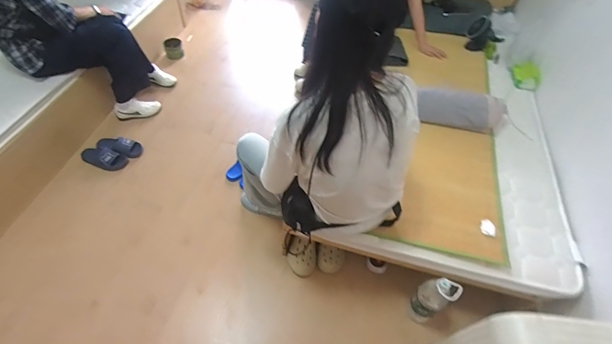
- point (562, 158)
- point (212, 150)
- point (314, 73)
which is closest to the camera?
point (314, 73)

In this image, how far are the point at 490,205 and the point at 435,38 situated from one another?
5.018 feet

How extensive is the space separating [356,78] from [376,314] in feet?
3.783

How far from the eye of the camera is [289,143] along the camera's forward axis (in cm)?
90.5

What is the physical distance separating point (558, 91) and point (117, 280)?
2.527 meters

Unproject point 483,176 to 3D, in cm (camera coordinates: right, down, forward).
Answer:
(76.3, 2.2, 139.1)

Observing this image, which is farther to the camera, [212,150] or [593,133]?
[212,150]

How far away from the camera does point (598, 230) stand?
1.261 meters

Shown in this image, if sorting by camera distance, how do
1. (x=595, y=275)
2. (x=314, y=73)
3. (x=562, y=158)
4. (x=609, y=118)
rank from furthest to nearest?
(x=562, y=158) > (x=609, y=118) > (x=595, y=275) > (x=314, y=73)

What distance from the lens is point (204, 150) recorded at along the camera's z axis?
2070 mm

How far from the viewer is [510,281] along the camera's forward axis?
121.5 centimetres

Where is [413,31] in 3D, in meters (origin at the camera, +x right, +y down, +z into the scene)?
(0.760, -0.999, 2.318)

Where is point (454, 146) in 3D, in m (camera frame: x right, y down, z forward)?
(0.670, -0.113, 1.464)

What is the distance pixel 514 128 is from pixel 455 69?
0.568m

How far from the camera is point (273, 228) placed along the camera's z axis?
1.634 meters

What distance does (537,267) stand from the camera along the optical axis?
1.249 metres

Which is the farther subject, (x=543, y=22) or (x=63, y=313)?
(x=543, y=22)

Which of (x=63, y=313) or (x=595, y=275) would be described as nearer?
(x=595, y=275)

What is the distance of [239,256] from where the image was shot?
61.74 inches

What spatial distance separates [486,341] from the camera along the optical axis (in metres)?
0.921

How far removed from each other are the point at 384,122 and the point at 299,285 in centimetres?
99.4

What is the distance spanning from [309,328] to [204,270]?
0.576m

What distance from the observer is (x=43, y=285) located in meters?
1.495
